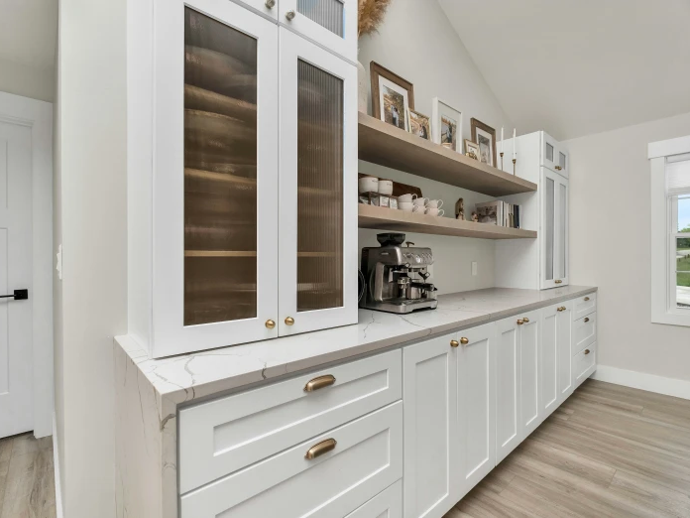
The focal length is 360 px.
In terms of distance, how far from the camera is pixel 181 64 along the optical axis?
103 centimetres

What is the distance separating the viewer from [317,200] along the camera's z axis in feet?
4.46

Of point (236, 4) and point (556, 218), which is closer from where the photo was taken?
point (236, 4)

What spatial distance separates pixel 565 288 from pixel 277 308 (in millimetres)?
2936

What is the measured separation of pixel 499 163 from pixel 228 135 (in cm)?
263

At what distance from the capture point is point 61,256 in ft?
4.13

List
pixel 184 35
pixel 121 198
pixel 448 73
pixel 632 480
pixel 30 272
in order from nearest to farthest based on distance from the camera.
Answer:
pixel 184 35 → pixel 121 198 → pixel 632 480 → pixel 30 272 → pixel 448 73

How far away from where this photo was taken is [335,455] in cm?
109

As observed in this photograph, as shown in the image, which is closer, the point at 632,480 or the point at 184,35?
the point at 184,35

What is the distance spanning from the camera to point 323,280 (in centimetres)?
138

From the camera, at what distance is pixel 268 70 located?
1.19 metres

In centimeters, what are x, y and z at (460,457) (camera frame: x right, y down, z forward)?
(50, 87, 159)

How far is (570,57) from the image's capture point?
2911 mm

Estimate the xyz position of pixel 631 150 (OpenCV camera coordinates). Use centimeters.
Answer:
(249, -94, 319)

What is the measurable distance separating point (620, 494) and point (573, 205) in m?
2.52

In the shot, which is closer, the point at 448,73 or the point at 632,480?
the point at 632,480

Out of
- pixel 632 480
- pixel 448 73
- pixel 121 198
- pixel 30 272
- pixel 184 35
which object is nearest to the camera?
pixel 184 35

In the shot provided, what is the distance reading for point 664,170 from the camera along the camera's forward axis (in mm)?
3032

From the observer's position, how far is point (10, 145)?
2.28 m

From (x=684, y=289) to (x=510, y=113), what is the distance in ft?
6.99

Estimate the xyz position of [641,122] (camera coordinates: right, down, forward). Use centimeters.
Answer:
(253, -116, 313)

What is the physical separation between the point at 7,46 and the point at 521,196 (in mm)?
3559

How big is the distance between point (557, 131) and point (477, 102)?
933mm
